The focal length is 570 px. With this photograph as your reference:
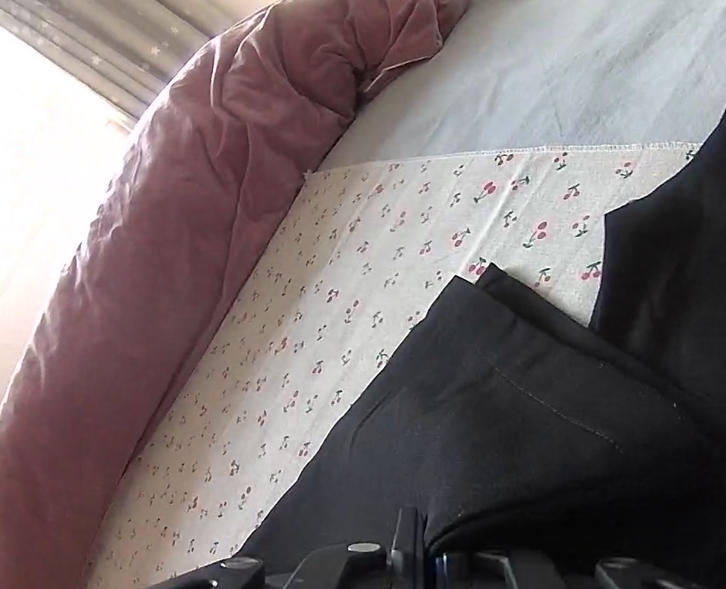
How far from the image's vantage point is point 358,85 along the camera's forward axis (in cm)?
72.4

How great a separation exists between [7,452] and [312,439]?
1.517 feet

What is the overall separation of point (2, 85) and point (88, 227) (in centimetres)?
193.6

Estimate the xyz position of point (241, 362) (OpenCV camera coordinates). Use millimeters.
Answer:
(-107, 58, 504)

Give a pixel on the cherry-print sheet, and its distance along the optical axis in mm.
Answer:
(365, 263), 437 mm

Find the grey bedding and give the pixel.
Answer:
(712, 16)

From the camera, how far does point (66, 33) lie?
6.470 ft

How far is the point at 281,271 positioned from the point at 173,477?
224 mm

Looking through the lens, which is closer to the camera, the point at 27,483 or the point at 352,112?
the point at 27,483

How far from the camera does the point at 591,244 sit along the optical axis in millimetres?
268

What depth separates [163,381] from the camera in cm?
64.6

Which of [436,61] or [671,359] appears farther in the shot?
[436,61]

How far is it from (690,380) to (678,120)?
0.171 metres

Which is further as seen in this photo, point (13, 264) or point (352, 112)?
point (13, 264)

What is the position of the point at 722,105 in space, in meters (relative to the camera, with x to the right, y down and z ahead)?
(0.180, -0.107, 0.249)

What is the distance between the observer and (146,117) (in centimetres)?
75.7

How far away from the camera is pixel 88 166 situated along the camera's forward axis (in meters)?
2.219

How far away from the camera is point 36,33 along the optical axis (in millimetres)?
1916

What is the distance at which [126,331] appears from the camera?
2.034 feet
